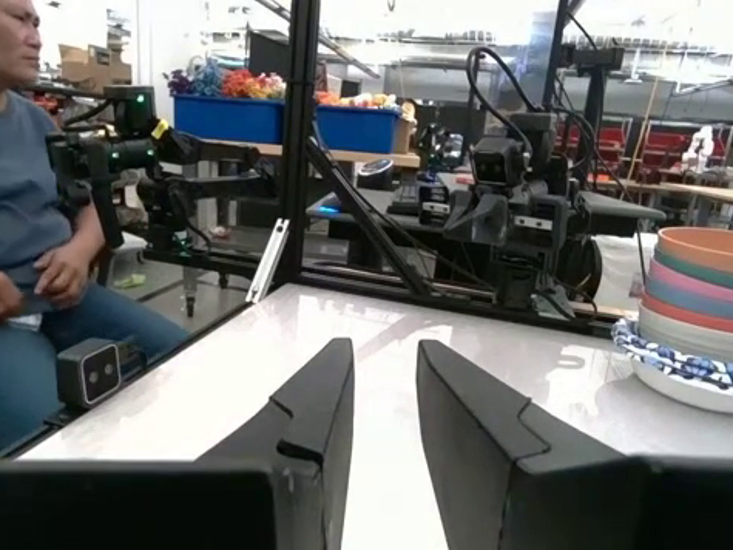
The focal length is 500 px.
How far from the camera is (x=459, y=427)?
80 mm

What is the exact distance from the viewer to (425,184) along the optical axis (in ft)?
2.224

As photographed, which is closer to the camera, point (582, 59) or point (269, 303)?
point (269, 303)

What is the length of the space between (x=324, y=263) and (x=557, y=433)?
2.585 feet

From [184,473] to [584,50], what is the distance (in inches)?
58.09

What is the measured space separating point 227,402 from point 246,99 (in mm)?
1707

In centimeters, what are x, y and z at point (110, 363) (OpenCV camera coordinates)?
(-23.1, 8.0, 43.1)

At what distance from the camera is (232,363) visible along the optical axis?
1.691 feet

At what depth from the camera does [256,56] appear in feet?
8.949

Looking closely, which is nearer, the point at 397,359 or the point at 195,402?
the point at 195,402

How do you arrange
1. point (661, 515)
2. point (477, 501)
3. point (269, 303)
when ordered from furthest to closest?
1. point (269, 303)
2. point (477, 501)
3. point (661, 515)

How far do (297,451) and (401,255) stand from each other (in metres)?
0.699

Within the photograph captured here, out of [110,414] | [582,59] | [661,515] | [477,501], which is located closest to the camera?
[661,515]

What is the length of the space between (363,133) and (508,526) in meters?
2.074

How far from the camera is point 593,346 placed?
656 mm

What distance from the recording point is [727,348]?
528 mm

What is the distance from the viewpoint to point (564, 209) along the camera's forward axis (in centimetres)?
58.4

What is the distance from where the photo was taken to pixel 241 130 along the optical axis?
194.4 centimetres

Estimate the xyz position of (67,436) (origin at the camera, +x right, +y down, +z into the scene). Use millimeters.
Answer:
(-235, 127, 372)

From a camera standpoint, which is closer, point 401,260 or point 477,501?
point 477,501

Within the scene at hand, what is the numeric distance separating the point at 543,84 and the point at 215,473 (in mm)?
1029

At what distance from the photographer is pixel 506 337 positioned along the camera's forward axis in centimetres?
66.0

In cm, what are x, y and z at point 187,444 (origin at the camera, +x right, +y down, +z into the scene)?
(-14.2, 13.4, 38.4)
